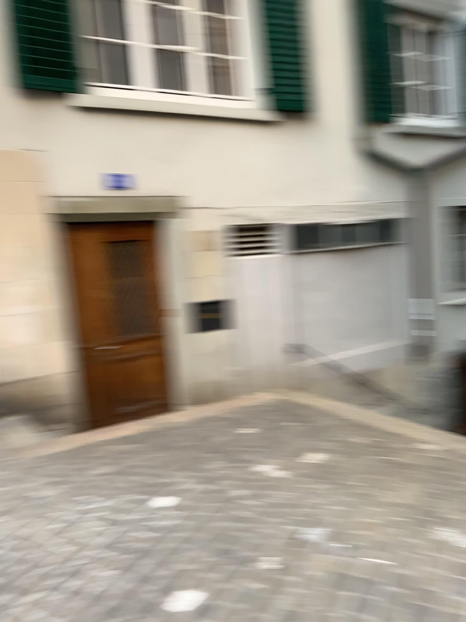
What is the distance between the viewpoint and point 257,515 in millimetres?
2537

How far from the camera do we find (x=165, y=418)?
436 centimetres

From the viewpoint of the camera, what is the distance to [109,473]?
3.16m

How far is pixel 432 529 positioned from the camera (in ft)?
7.63

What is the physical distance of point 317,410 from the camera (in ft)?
14.2

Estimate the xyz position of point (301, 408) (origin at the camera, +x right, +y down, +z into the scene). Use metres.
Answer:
(0.59, 0.89, 4.46)

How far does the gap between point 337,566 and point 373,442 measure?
4.86 feet

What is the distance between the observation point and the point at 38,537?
2.47 meters

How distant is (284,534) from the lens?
2348 mm

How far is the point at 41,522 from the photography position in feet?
8.53

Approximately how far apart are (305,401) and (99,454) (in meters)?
1.99

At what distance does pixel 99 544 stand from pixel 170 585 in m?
0.47

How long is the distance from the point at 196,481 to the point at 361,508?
0.94 metres

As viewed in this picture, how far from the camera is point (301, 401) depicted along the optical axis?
4.74 meters

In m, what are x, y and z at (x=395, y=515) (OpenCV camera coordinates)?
(0.78, 1.00, 2.46)

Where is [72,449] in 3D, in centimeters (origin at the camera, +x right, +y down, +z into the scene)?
(-112, 102, 366)
